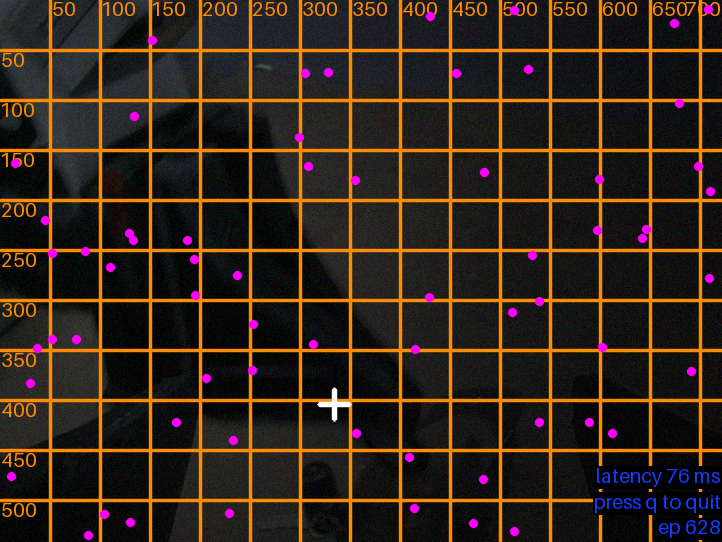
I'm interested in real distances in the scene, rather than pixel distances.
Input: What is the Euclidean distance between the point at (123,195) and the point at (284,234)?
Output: About 0.058m.
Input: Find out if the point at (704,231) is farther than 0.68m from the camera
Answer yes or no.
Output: no
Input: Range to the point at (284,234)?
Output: I'd say 0.227m.
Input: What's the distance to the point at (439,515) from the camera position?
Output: Looks like 0.245m.
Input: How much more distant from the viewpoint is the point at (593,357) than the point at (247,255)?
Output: Roughly 0.249m farther from the camera.
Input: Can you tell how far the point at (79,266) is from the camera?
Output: 0.219m or so.
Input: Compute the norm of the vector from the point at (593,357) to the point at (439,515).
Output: Around 0.254m.
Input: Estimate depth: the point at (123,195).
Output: The point at (123,195) sits about 0.185m away.
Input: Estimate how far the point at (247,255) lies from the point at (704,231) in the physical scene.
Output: The distance is about 0.453m.
